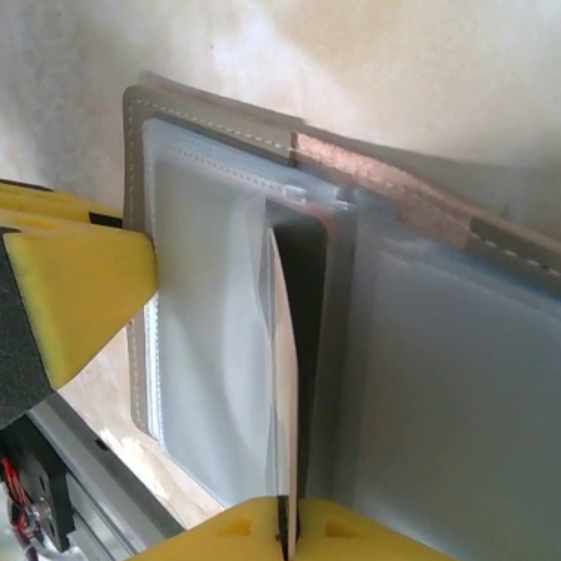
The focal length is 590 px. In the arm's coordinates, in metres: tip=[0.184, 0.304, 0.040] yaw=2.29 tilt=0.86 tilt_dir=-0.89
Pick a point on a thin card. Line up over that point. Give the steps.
Thin card: pixel (291, 365)
Spot straight below the gripper: (397, 461)
Gap right in the image ≈ -0.022 m
Gap up in the image ≈ 0.015 m
Image right, in the arm's axes = (cos(yaw), sin(yaw)) = (cos(2.29), sin(2.29)) = (-0.659, 0.752)
Image up, in the arm's axes = (-sin(yaw), cos(yaw)) = (-0.752, -0.659)
Move = gap right · image right + gap up · image up = -0.022 · (-0.659, 0.752) + 0.015 · (-0.752, -0.659) = (0.003, -0.026) m
Target = tip + move = (0.184, 0.304) + (0.003, -0.026) = (0.187, 0.278) m
Distance to move = √(0.003² + (-0.026)²) = 0.026 m
Already lined up (within 0.02 m)? 0.026 ≥ 0.02, so no
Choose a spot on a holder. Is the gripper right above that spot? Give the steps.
Holder: pixel (554, 451)
Spot straight below the gripper: (397, 461)
Gap right in the image ≈ 0.027 m
Gap up in the image ≈ 0.017 m
Image right, in the arm's axes = (cos(yaw), sin(yaw)) = (cos(2.29), sin(2.29)) = (-0.659, 0.752)
Image up, in the arm's axes = (-sin(yaw), cos(yaw)) = (-0.752, -0.659)
Move = gap right · image right + gap up · image up = 0.027 · (-0.659, 0.752) + 0.017 · (-0.752, -0.659) = (-0.031, 0.009) m
Target = tip + move = (0.184, 0.304) + (-0.031, 0.009) = (0.153, 0.313) m
Distance to move = √((-0.031)² + 0.009²) = 0.032 m
Lined up (within 0.02 m)? 0.032 ≥ 0.02, so no
